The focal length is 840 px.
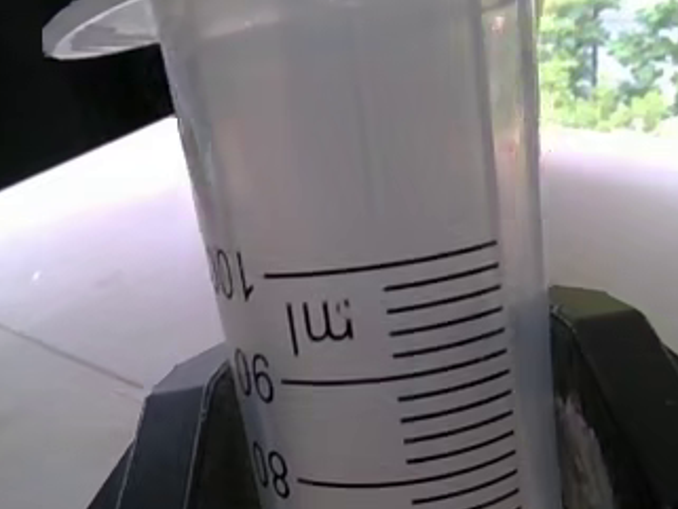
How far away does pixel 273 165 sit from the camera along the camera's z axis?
2.97 inches

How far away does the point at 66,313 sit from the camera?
1.435ft

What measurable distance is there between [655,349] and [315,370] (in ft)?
0.104

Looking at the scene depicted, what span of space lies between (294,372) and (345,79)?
2.7 centimetres

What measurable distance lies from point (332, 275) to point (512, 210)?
18 millimetres

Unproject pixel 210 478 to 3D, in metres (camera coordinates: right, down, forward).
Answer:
(-0.012, 0.020, 0.073)

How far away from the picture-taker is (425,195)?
0.245 ft

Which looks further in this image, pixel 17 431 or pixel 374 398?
pixel 17 431

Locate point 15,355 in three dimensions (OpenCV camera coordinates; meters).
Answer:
(-0.157, 0.049, 0.398)

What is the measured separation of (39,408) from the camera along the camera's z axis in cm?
35.4

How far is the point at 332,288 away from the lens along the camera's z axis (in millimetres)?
75

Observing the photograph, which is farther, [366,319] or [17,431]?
[17,431]

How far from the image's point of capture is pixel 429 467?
0.078 meters

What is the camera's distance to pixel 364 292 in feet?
0.246

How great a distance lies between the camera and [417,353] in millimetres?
76

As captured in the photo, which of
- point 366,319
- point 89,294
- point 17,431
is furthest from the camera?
point 89,294

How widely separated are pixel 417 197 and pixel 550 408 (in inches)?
1.08

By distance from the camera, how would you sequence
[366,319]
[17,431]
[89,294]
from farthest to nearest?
[89,294] → [17,431] → [366,319]

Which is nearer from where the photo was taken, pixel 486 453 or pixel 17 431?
pixel 486 453

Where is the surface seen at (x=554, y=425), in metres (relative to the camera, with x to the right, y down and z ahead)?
(0.022, 0.018, 0.086)

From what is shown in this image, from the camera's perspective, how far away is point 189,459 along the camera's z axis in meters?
0.074

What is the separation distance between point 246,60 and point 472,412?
0.125ft

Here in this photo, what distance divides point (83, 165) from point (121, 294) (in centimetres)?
24.2
